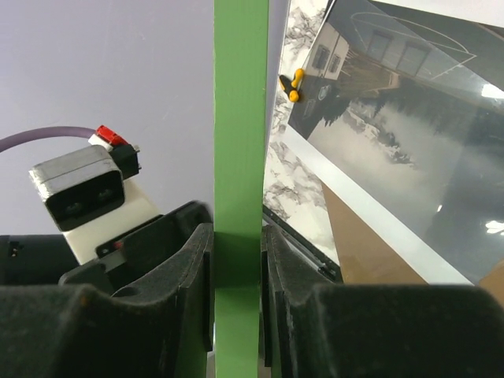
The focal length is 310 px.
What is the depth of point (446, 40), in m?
0.329
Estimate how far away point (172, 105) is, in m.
0.600
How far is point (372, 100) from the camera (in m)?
0.418
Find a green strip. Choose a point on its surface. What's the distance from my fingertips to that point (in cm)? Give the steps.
Where the fingertips would meet: pixel (241, 231), depth ≈ 14.9 cm
Green strip: pixel (240, 27), depth ≈ 11.1 cm
Forward = object depth - fingertip depth = 11.1 - 14.9 = -3.8 cm
Right of the fingertips ≈ 0.1 cm
Down from the fingertips ≈ -7.9 cm
Straight-line distance = √(forward² + right² + down²) = √((-3.8)² + 0.1² + (-7.9)²) = 8.8 cm
